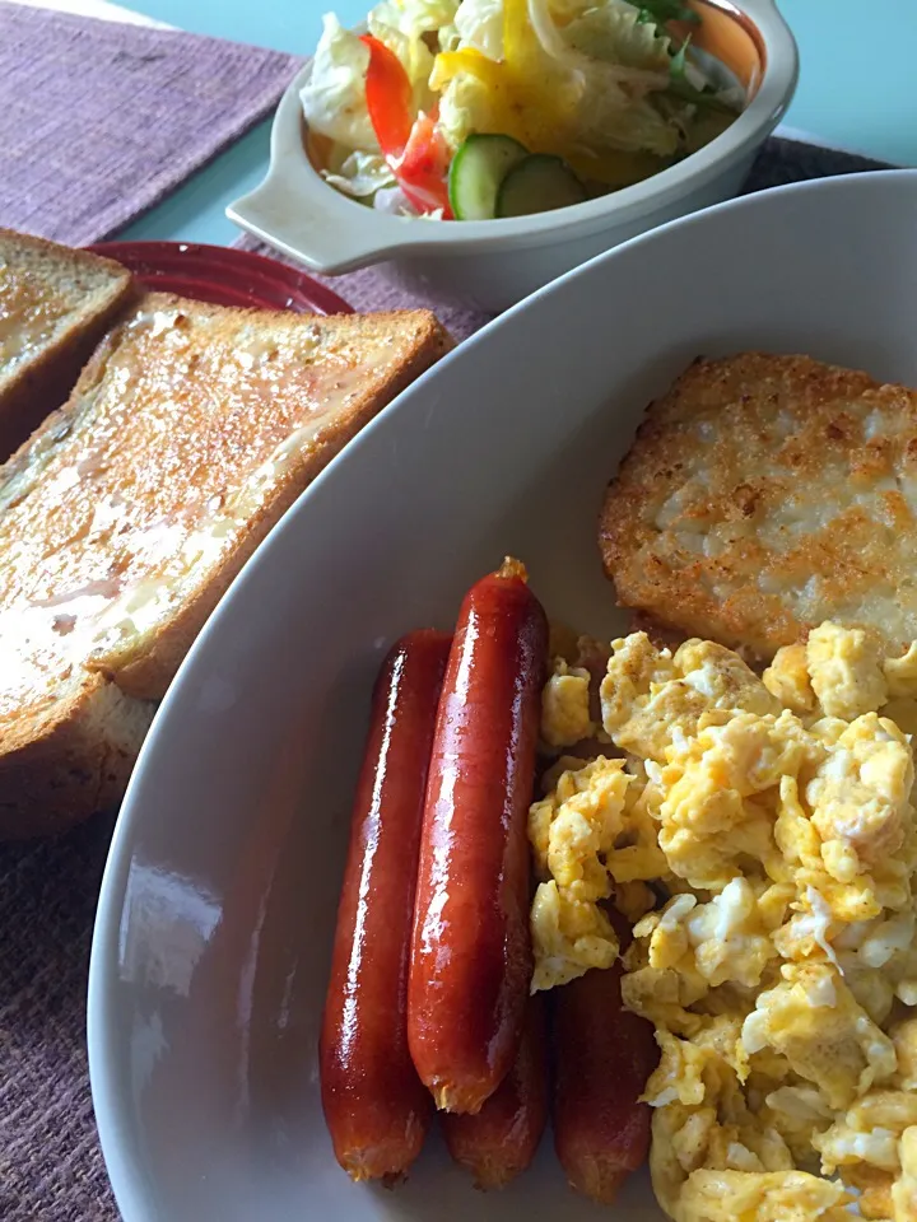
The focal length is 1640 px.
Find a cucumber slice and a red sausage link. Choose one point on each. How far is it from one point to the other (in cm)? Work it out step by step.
Cucumber slice: at (539, 186), depth ≈ 43.5 cm
Red sausage link: at (476, 848), depth ≈ 32.9 cm
Offset across the image ≈ 16.1 cm
Depth offset = 43.5 − 32.9 = 10.6 cm
Straight-line distance = √(offset across the image² + depth offset²) = √(16.1² + 10.6²) = 19.3 cm
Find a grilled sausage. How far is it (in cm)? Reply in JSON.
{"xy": [381, 928], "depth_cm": 33.0}
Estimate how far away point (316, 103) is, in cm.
45.7
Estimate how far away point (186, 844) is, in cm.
34.1
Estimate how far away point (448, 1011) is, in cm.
31.4
